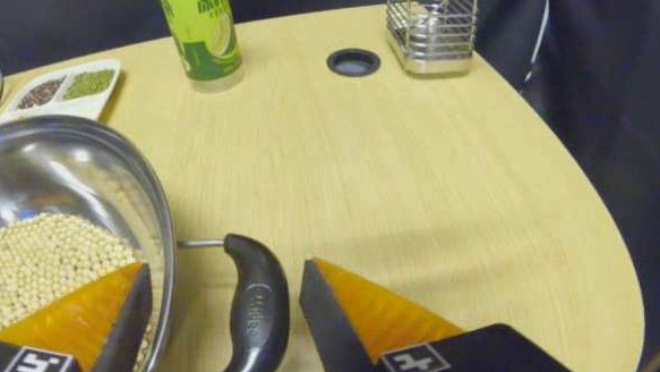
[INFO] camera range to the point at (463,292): 0.193 metres
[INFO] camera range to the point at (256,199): 0.244 metres
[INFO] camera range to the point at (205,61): 0.302 metres
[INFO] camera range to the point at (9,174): 0.190 metres
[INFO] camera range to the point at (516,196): 0.233 metres
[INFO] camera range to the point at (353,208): 0.237 metres
